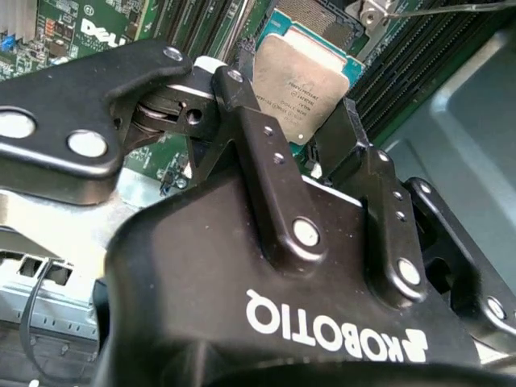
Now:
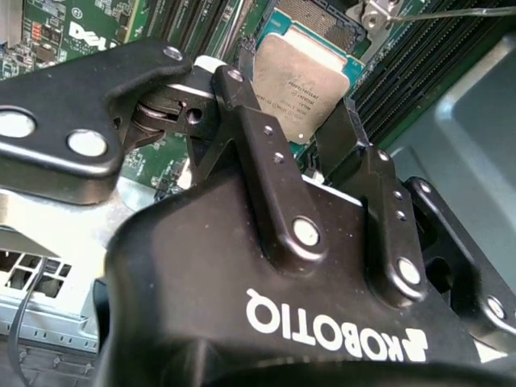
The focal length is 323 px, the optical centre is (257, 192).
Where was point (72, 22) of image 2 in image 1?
[84, 19]
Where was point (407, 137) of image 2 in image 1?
[404, 130]
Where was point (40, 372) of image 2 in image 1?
[49, 359]
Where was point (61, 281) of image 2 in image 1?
[70, 270]
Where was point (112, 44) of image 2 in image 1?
[122, 40]
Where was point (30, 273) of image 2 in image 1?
[40, 262]
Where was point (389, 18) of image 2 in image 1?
[386, 14]
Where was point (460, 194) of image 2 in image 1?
[454, 182]
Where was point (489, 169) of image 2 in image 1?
[481, 158]
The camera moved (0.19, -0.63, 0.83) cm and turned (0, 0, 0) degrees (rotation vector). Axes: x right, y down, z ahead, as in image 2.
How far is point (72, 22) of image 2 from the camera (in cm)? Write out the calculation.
Same point in image 1: (84, 19)
Lens distortion: small
Without the rotation = (84, 19) rotated by (0, 0, 0) degrees = (84, 19)
Disparity in x = 84 - 72 = 12 px
Pixels from centre = 84 - 257 = -173 px
Depth = (focal length * move right - pixels from centre * move ahead) / disparity = (323 * 0.19 - (-173) * 0.83) / 12 = (61.37 - (-143.59)) / 12 = 204.96 / 12 = 17.1 cm
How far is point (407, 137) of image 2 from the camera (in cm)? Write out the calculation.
Same point in image 1: (404, 130)
Lens distortion: small
Without the rotation = (404, 130) rotated by (0, 0, 0) degrees = (404, 130)
Disparity in y = 130 - 137 = -7 px, too small to triangulate
Depth ≈ 20.8 cm
